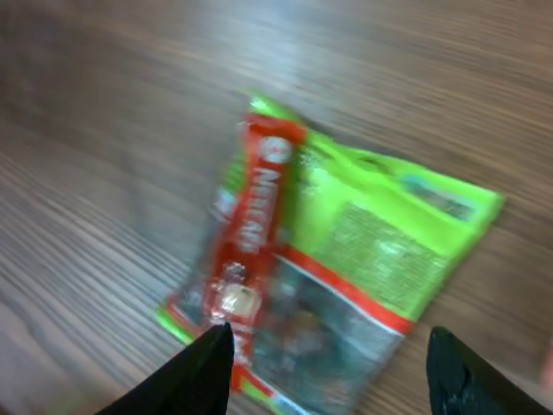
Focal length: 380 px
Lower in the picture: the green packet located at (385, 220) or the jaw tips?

the jaw tips

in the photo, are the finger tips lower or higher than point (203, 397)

higher

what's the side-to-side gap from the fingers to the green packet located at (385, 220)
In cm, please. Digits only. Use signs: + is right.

3

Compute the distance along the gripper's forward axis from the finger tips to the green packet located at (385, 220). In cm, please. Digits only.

10

